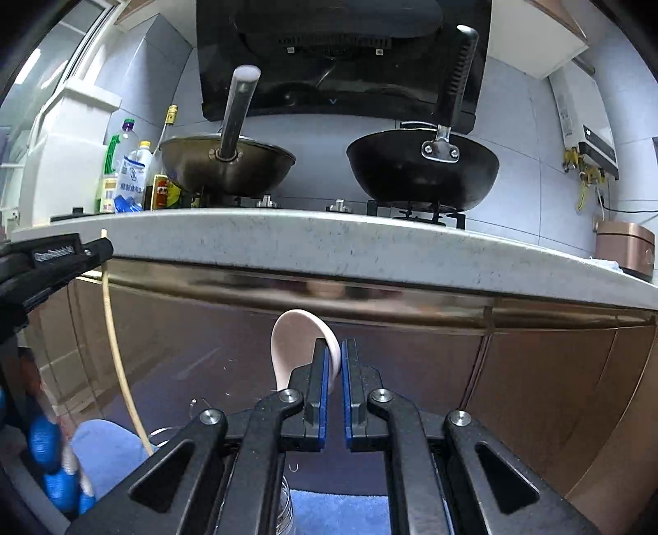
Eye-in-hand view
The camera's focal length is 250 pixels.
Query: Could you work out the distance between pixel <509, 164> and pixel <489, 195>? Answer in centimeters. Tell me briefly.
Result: The distance from pixel <509, 164> to pixel <489, 195> is 16.4 cm.
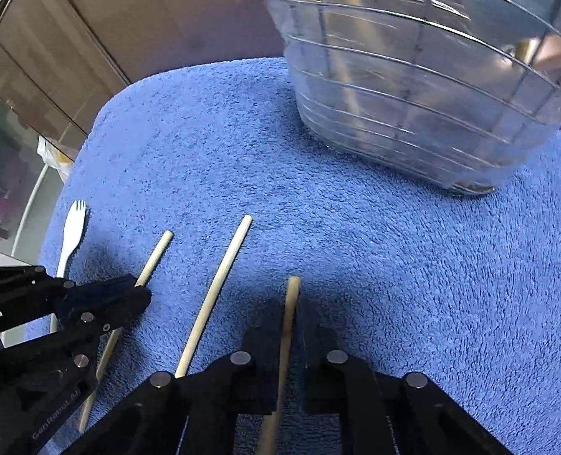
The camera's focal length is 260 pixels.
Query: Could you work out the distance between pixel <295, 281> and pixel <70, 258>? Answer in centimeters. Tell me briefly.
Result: The distance from pixel <295, 281> to pixel <70, 258> is 18.8 cm.
